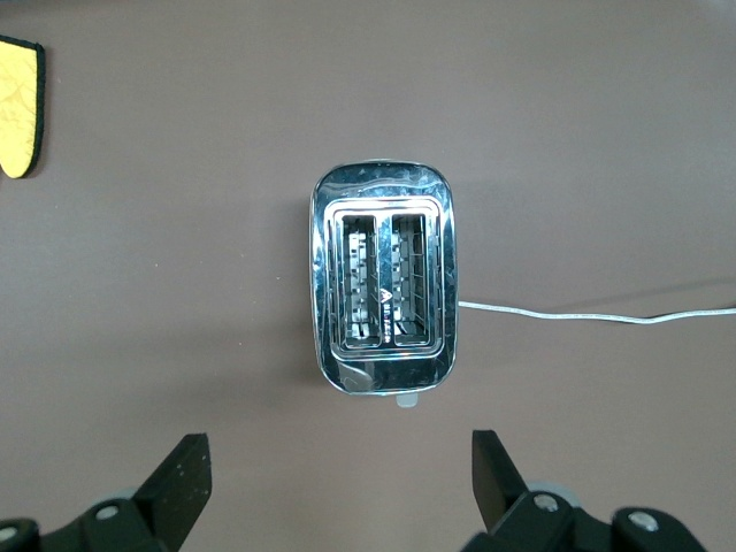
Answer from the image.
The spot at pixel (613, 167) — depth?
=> I'd say 65.1 cm.
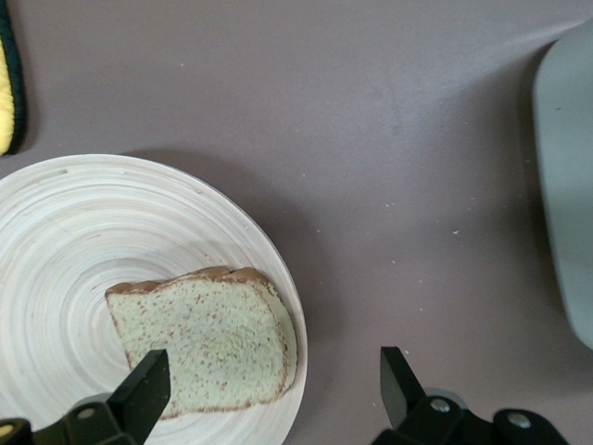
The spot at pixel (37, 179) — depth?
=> I'd say 27.2 cm.
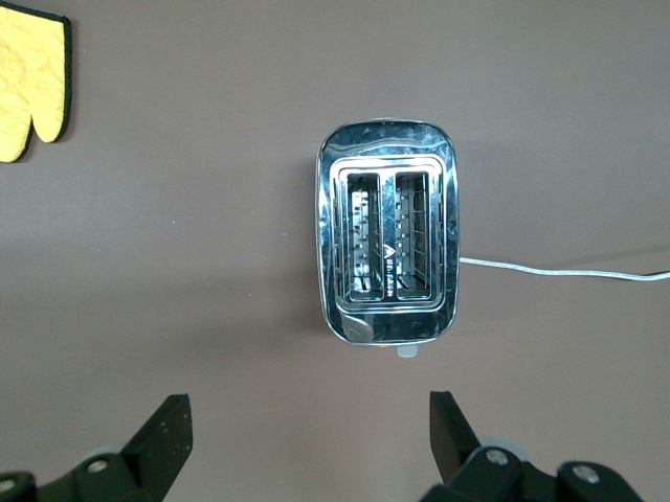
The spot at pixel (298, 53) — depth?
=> I'd say 59.3 cm.
